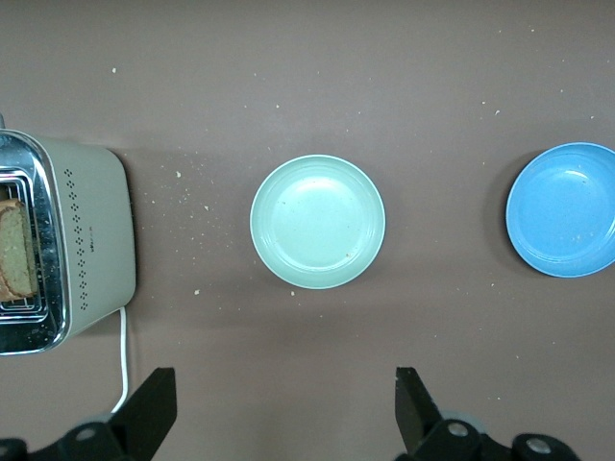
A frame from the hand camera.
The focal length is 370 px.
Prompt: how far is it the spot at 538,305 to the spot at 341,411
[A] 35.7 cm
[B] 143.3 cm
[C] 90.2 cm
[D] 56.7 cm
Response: [A]

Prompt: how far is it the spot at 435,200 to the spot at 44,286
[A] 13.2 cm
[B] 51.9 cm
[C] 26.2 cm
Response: [B]

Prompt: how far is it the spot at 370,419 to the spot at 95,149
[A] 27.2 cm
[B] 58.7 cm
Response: [B]

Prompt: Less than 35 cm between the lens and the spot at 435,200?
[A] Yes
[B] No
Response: [B]

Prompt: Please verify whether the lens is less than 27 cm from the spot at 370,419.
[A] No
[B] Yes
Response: [A]

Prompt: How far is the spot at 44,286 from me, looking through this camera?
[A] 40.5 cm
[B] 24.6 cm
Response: [A]

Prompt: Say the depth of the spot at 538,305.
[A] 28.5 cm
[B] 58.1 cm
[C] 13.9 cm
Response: [B]

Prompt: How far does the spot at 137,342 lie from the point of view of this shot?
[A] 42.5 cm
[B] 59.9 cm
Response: [B]

